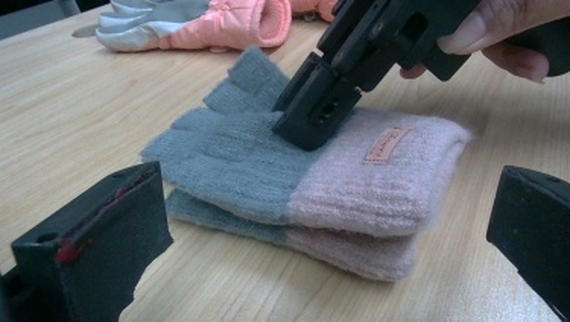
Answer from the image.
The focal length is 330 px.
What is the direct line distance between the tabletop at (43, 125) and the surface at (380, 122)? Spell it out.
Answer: twenty-four centimetres
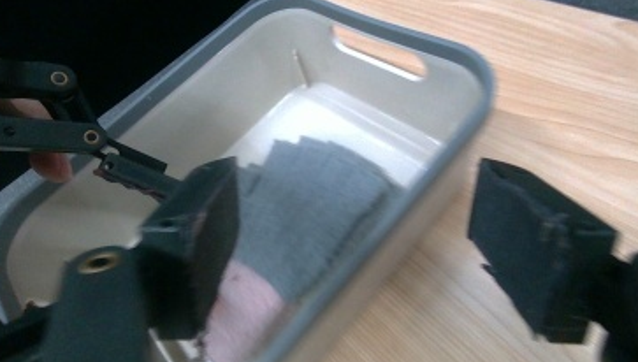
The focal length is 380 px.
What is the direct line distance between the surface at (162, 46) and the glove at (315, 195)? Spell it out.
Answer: one hundred twenty-six centimetres
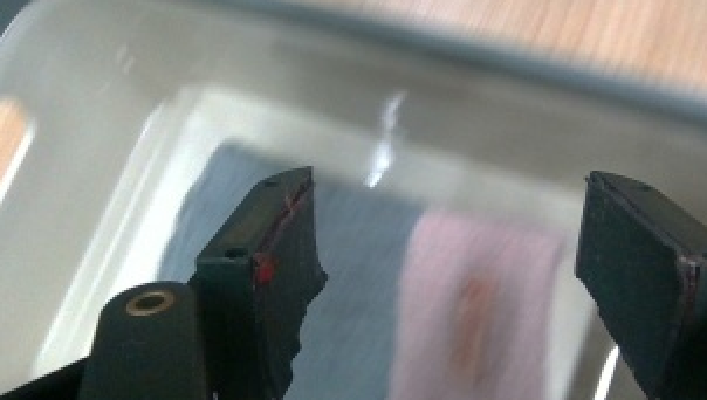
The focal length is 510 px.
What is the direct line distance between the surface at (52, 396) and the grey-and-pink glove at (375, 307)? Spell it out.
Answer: thirteen centimetres
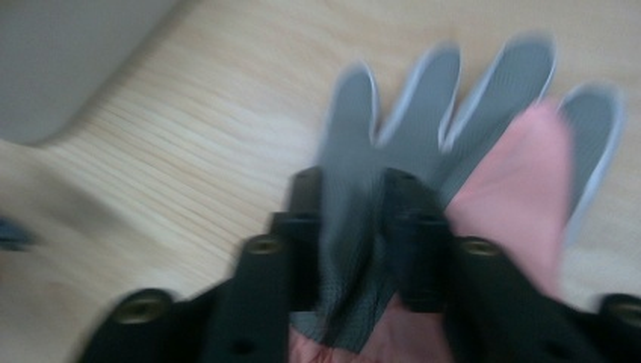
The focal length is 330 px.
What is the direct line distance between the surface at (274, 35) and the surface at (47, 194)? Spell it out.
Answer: sixteen centimetres
